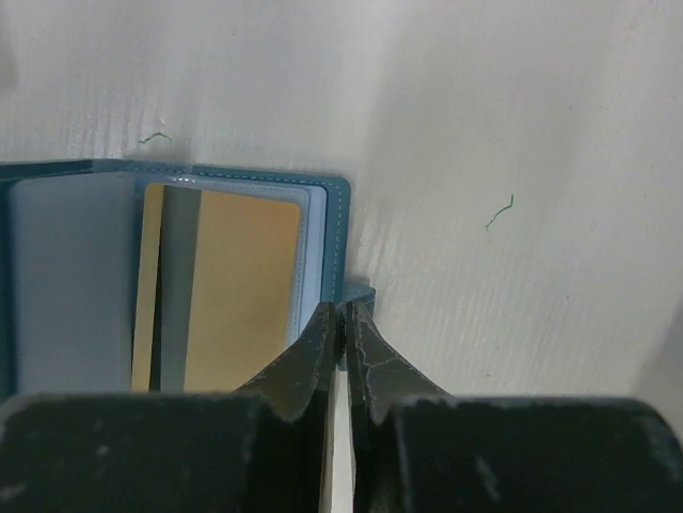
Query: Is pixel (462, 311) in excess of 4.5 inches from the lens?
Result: yes
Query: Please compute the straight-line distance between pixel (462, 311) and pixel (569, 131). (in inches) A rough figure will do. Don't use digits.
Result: three inches
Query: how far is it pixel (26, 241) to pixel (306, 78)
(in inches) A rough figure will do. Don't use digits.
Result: four inches
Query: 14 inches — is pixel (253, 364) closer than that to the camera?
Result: yes
